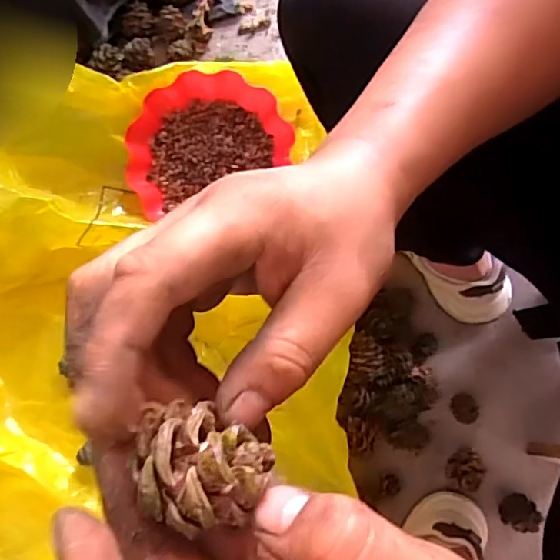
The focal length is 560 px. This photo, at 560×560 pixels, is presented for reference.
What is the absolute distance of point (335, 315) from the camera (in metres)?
0.194

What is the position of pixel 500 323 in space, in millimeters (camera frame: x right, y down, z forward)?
(310, 61, 783)

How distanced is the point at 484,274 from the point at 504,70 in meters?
0.435

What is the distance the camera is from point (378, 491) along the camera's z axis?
725mm

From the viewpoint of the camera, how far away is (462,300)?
73.4 centimetres

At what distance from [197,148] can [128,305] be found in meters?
0.691

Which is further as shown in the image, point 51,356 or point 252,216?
point 51,356

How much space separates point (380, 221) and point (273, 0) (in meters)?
0.822

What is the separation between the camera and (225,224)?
0.179m

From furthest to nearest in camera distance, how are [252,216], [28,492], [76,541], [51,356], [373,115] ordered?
[51,356] > [28,492] > [373,115] > [252,216] > [76,541]

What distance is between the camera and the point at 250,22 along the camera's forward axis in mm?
903

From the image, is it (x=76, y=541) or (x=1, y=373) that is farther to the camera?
(x=1, y=373)

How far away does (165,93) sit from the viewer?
79.6cm

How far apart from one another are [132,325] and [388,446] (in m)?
0.648

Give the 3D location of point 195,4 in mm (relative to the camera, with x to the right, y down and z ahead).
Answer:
(-134, -440, 890)

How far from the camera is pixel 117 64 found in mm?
837

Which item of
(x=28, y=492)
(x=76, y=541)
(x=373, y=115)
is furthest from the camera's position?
(x=28, y=492)

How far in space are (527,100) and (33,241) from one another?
0.652 metres

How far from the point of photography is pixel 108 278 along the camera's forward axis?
0.606 ft

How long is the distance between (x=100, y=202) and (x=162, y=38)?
28.0 centimetres

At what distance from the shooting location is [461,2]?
284 mm

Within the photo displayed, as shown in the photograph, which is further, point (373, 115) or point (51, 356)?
point (51, 356)

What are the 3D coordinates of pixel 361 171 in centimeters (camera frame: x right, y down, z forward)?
(3.4, -4.4, 22.9)
